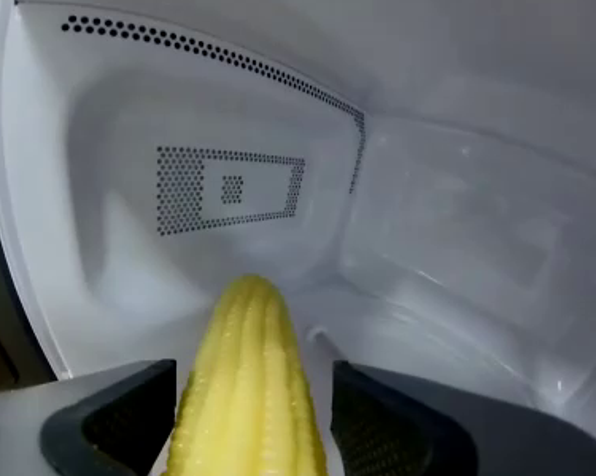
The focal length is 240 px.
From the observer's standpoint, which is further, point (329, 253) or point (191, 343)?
point (329, 253)

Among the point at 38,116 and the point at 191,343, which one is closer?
the point at 38,116

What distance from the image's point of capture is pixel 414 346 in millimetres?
190

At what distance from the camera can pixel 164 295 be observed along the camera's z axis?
0.443 ft

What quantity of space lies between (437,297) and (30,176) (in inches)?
11.87

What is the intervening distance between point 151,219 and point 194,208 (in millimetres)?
32

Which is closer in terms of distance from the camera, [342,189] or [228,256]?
[228,256]

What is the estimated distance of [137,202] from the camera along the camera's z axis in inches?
4.17

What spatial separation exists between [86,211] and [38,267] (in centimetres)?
3.2

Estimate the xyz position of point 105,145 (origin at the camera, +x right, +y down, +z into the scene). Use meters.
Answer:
(-0.078, -0.040, 0.076)

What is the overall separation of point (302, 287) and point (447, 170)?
17.7cm

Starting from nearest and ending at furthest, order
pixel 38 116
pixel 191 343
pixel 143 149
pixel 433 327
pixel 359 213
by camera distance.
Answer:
pixel 38 116 < pixel 143 149 < pixel 191 343 < pixel 433 327 < pixel 359 213

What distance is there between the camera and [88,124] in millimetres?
65

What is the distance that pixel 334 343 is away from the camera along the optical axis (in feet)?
0.60

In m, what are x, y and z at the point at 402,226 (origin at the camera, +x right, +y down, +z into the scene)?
(0.106, -0.012, 0.241)

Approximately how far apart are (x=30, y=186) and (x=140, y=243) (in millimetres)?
67

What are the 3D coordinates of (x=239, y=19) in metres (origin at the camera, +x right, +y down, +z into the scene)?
(-0.023, -0.106, 0.090)

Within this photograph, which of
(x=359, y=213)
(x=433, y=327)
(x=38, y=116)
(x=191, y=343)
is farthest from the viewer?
(x=359, y=213)

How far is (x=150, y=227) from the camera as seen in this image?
4.71 inches

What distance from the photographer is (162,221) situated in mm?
128

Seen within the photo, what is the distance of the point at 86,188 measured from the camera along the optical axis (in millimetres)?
73

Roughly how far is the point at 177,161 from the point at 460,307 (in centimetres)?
26.8

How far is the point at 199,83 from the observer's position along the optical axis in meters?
0.10
